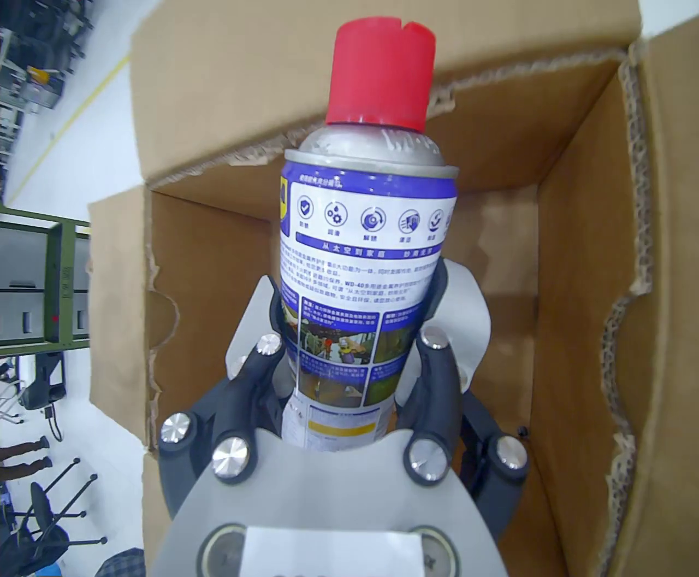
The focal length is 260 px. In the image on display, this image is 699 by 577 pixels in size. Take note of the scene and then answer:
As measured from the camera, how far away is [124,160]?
1.822 m

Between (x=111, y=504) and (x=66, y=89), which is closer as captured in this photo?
(x=111, y=504)

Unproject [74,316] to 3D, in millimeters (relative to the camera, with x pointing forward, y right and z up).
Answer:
(1350, -1462, -210)

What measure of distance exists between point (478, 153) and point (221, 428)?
0.186 m

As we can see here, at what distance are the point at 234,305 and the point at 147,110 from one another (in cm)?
18.9

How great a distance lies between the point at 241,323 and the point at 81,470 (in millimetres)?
3289

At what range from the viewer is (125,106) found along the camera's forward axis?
6.101 ft

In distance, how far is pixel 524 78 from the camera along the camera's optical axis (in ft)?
0.307

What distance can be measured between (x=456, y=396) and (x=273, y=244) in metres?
0.306

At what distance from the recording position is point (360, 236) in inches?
2.94

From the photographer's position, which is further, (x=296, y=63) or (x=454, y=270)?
(x=296, y=63)

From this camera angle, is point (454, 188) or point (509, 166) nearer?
point (454, 188)

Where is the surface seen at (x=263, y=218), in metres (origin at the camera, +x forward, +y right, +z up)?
(0.307, -0.092, 0.069)

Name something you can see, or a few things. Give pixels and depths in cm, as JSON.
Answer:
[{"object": "spray can", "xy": [368, 230], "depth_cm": 7.4}]

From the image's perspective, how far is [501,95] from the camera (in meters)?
0.106

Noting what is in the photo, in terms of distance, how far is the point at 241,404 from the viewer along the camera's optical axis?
6.9 centimetres

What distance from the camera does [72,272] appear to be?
48.00 inches

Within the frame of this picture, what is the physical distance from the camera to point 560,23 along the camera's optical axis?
77mm
